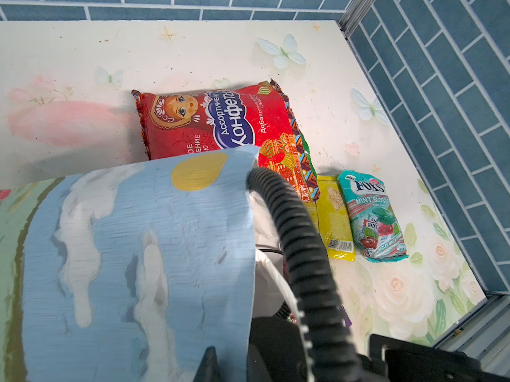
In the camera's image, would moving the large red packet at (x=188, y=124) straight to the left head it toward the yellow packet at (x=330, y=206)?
no
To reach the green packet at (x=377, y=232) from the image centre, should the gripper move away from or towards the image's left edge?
away from
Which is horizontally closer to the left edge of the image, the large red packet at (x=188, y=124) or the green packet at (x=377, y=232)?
the large red packet
